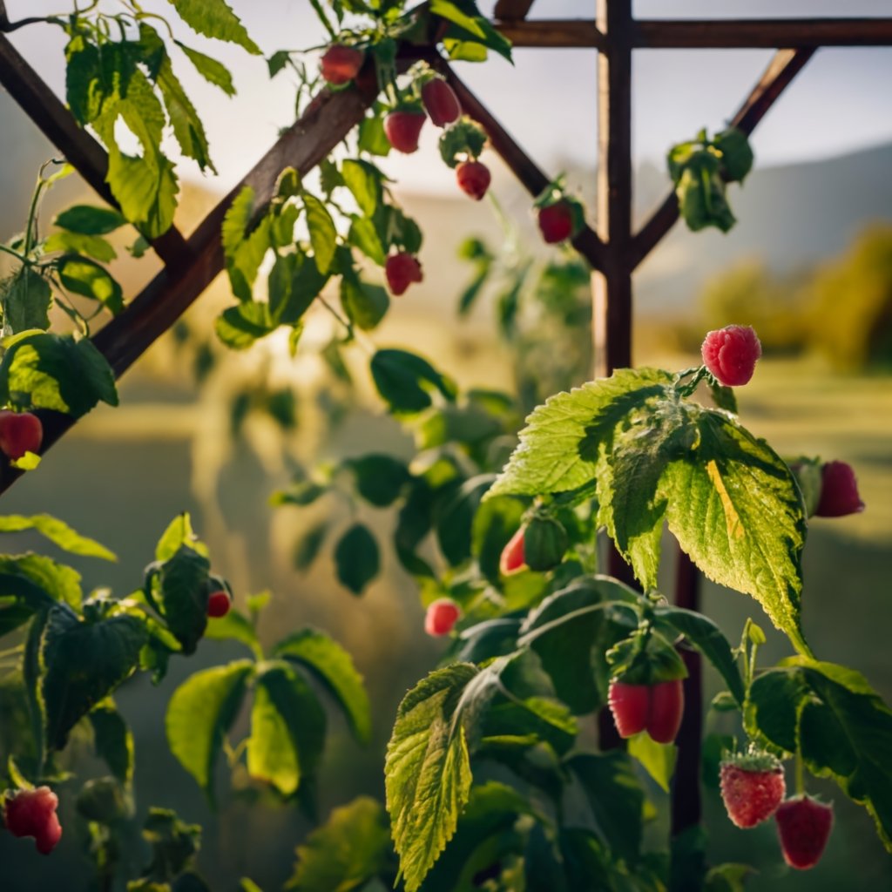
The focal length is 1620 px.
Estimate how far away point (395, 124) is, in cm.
58.3
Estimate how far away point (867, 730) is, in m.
0.538
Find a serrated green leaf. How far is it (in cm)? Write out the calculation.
Pixel: (206, 717)
Opposite edges: (187, 771), (223, 665)
Size in pixels = √((223 − 187)² + (771 − 665)²) = 112 px
Physical size ≈ 4.4 cm
Distance from the camera = focal length × physical size ÷ size in pixels = 1620 × 4.4 ÷ 112 = 63.6 cm
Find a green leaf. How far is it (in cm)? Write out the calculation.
Pixel: (83, 665)
Opposite edges: (45, 737), (118, 616)
Size in pixels = √((118 − 45)² + (737 − 616)²) = 141 px
Physical size ≈ 4.7 cm
Distance from the camera = focal length × physical size ÷ size in pixels = 1620 × 4.7 ÷ 141 = 54.0 cm
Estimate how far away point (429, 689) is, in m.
0.524
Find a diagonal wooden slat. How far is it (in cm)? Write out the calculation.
Pixel: (744, 122)
Opposite edges: (630, 263), (807, 49)
Size in pixels = √((807 − 630)² + (263 − 49)²) = 278 px
Physical size ≈ 11.1 cm
Distance from the camera = focal length × physical size ÷ size in pixels = 1620 × 11.1 ÷ 278 = 64.7 cm
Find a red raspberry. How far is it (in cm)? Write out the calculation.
Pixel: (752, 787)
Opposite edges: (746, 827), (756, 754)
Size in pixels = √((756 − 746)² + (827 − 754)²) = 74 px
Physical size ≈ 2.5 cm
Distance from the camera = focal length × physical size ÷ size in pixels = 1620 × 2.5 ÷ 74 = 54.7 cm
